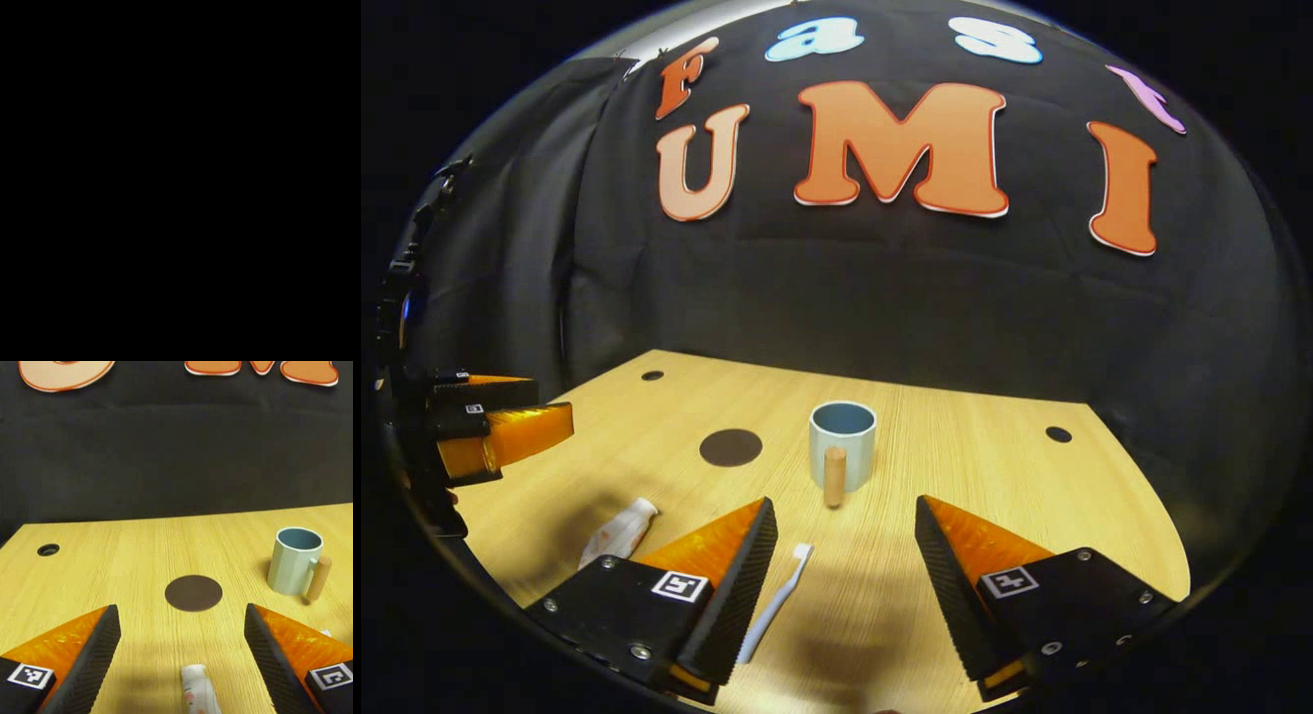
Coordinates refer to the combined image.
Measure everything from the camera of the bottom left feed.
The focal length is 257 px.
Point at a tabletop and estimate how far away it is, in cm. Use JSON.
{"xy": [120, 572], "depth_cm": 43.7}
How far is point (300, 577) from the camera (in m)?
0.343
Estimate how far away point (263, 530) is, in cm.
57.5
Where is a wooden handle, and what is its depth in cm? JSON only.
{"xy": [318, 578], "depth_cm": 30.3}
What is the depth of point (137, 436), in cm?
55.6
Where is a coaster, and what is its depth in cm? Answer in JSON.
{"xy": [193, 593], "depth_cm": 38.4}
